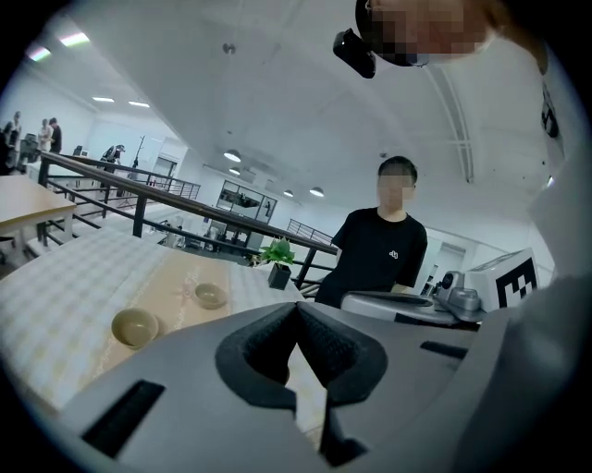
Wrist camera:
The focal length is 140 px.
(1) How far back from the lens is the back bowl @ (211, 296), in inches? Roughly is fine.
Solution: 18in
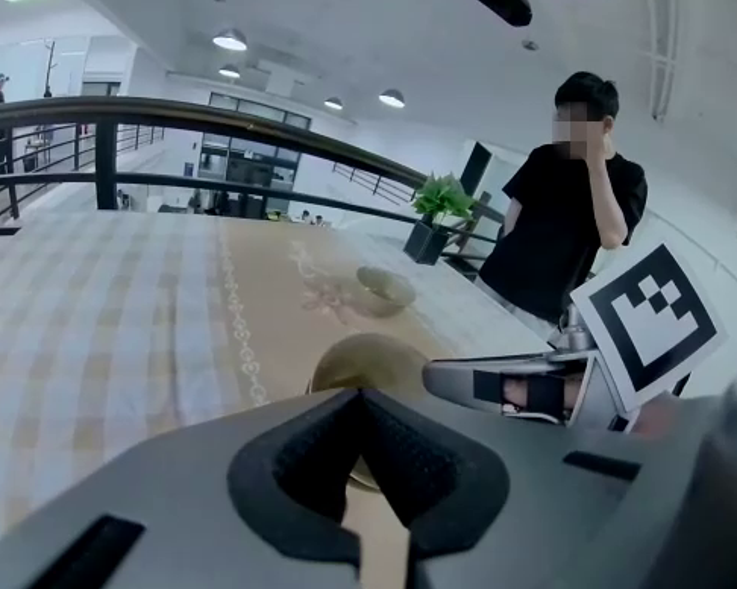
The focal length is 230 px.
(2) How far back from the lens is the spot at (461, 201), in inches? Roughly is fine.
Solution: 22in
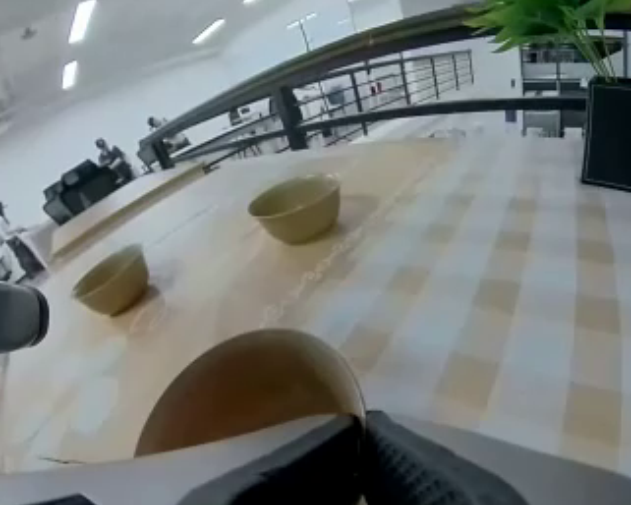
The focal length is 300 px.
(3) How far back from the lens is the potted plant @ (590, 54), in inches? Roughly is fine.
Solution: 7in
